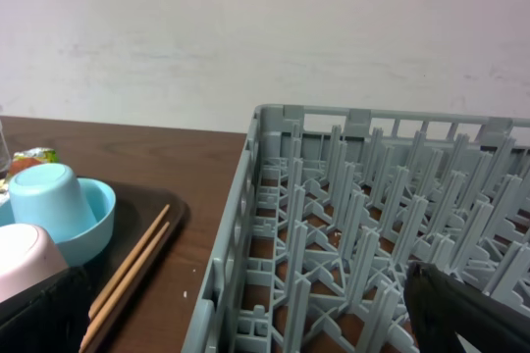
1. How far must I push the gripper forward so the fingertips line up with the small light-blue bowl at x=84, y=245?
17.1cm.
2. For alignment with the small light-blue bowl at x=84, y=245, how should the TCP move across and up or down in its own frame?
14.8cm left and 11.3cm down.
